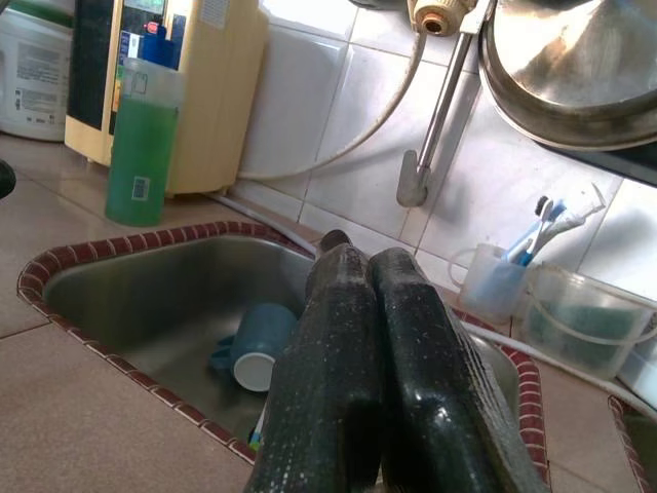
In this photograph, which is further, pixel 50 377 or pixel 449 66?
pixel 449 66

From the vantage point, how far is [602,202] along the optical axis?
40.3 centimetres

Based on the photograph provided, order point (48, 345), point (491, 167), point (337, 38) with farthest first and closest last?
1. point (337, 38)
2. point (491, 167)
3. point (48, 345)

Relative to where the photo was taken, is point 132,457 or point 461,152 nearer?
point 132,457

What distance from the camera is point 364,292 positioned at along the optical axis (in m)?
0.07

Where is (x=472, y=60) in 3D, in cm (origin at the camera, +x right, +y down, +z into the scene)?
(17.3, -22.2, 49.8)

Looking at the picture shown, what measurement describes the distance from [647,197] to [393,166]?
0.29 meters

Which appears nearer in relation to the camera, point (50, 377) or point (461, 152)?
point (50, 377)

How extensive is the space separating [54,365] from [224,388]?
0.28 m

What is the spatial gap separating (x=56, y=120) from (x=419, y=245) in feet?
1.92

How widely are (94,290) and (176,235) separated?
11.0 cm

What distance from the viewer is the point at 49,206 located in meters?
0.42

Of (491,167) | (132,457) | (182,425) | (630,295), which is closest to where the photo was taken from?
(132,457)

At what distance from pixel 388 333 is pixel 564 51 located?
0.46m

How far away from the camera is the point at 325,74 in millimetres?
585

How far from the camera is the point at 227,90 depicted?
54.3 centimetres

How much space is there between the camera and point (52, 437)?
189 mm

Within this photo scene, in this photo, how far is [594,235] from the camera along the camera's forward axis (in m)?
0.48

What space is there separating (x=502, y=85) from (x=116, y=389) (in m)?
0.46

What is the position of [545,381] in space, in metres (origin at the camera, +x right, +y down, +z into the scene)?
(0.204, 0.130, 0.390)

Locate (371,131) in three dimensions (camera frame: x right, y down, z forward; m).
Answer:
(0.053, -0.142, 0.526)

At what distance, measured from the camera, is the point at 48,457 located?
0.589 ft

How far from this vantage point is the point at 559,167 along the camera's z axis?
0.48 meters
